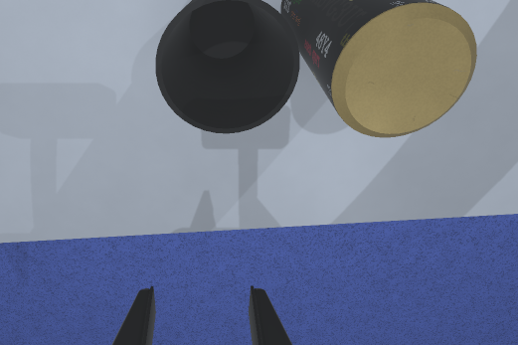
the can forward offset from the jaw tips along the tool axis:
5.8cm
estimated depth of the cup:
27.0cm
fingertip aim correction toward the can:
Right 6.3cm and up 6.2cm
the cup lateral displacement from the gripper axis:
Right 1.7cm
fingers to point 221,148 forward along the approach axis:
19.7cm
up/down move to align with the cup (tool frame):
Up 2.1cm
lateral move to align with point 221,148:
Right 1.5cm
